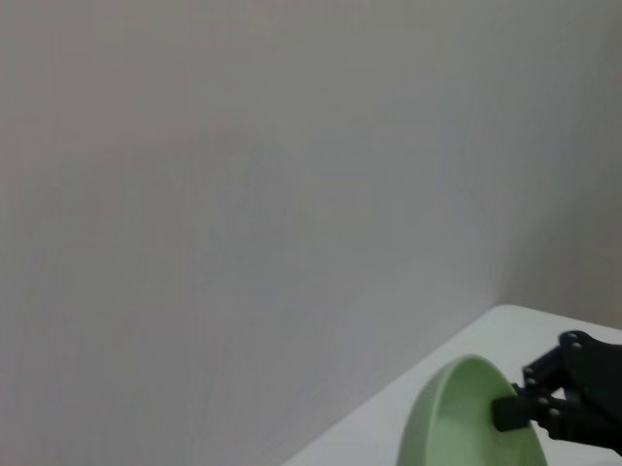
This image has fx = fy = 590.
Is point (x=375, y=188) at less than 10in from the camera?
No.
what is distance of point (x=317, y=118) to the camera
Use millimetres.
504mm.
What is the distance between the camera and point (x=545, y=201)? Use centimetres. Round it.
86cm.
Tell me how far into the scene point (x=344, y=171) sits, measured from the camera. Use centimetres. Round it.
55cm.
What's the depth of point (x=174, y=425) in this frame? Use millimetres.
475mm.
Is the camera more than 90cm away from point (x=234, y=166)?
No.
